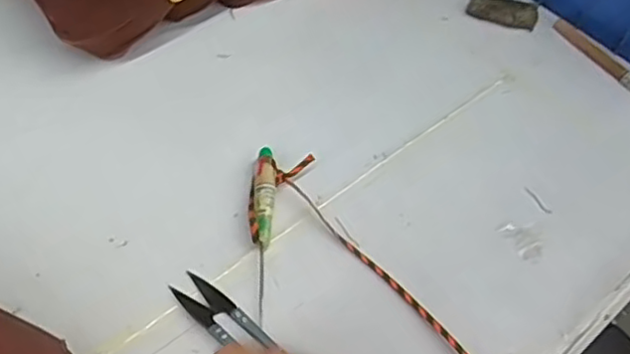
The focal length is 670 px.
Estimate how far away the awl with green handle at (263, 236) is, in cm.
38.8
